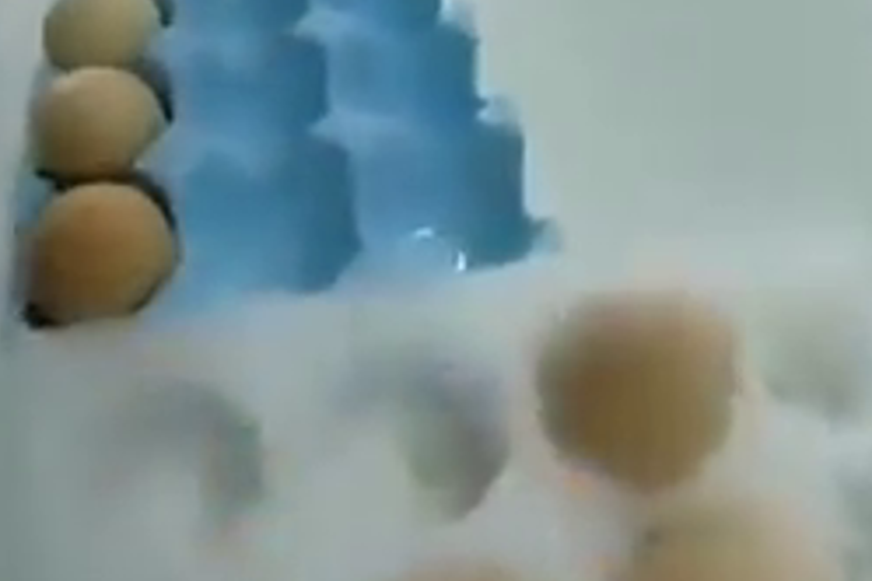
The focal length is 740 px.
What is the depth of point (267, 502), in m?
0.138
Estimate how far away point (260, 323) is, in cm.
15.9
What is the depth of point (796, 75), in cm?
28.8
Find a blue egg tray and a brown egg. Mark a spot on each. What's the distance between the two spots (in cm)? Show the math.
Blue egg tray: at (330, 155), depth ≈ 18.6 cm
Brown egg: at (635, 369), depth ≈ 14.4 cm
Gap across the image ≈ 8.7 cm
Depth gap = 18.6 - 14.4 = 4.2 cm
Straight-line distance = sqrt(gap across the image^2 + depth gap^2) = sqrt(8.7^2 + 4.2^2) = 9.7 cm
